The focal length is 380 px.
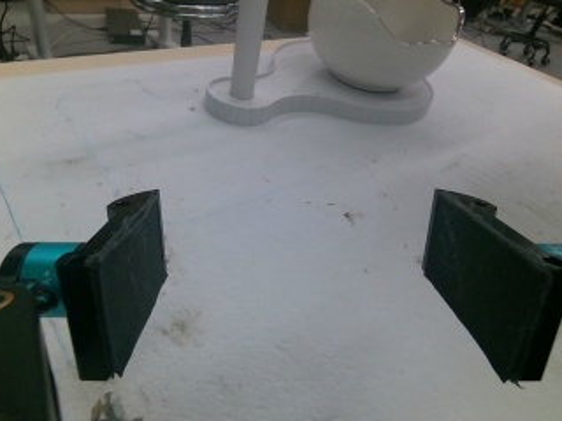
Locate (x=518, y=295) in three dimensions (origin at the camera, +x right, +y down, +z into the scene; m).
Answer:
(0.046, 0.017, 0.076)

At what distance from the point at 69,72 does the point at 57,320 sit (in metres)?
0.24

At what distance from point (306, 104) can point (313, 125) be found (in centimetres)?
2.6

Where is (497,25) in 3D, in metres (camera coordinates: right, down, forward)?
(1.812, -1.554, 3.265)

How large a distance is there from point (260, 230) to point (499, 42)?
3.68 m

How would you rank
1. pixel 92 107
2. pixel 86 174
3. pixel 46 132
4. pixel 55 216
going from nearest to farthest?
pixel 55 216 < pixel 86 174 < pixel 46 132 < pixel 92 107

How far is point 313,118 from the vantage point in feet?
1.10

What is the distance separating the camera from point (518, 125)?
412 millimetres

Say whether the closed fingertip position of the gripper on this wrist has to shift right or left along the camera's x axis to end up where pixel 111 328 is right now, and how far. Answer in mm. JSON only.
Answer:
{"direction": "left", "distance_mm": 36}

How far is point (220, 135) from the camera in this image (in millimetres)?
286

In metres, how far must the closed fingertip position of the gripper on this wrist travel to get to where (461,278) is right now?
0.04

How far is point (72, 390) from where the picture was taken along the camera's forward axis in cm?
13.8

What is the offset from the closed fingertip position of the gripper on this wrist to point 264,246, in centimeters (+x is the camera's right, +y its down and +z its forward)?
(-1.3, 1.3, 9.8)

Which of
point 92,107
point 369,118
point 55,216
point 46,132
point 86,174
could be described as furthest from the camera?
point 369,118

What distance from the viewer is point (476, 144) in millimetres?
358

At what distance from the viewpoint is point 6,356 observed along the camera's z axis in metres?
0.05

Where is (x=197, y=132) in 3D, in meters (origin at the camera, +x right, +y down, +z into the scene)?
(-0.063, -0.059, 0.285)

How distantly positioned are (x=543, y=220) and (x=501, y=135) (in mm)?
129

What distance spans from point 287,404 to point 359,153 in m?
0.21

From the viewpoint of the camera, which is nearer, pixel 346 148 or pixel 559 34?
pixel 346 148

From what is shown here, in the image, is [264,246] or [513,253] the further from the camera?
[264,246]

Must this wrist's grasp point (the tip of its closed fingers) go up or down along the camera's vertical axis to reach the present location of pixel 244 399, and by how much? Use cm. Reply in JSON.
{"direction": "down", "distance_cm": 6.7}

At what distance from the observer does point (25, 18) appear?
178.5 centimetres

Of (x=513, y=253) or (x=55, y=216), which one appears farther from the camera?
(x=55, y=216)

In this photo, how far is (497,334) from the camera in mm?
82

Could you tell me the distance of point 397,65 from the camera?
32.8cm

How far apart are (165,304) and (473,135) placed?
1.078 feet
